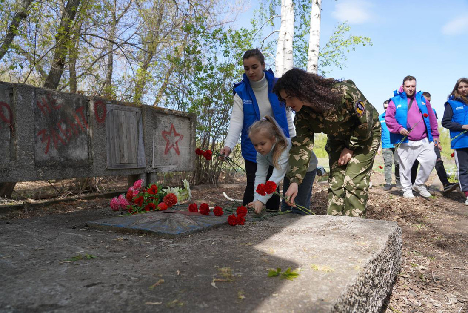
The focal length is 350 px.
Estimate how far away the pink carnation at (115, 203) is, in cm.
304.1
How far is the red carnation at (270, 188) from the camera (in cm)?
251.8
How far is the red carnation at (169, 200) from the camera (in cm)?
291.8
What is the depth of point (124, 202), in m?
3.01
